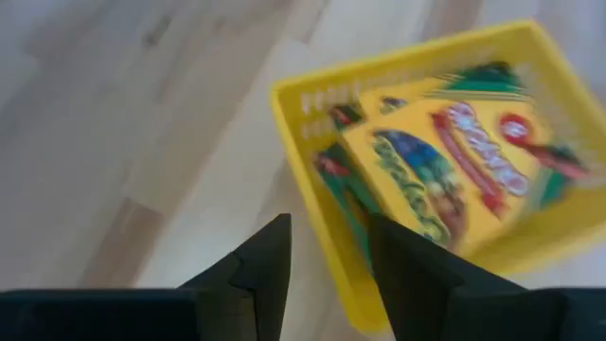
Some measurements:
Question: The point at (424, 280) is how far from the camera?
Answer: 6.7 cm

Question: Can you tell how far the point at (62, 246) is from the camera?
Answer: 16.7 cm

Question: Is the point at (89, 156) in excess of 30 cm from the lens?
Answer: nope

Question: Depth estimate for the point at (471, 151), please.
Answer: 14.4 cm

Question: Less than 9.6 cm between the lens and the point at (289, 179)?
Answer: nope

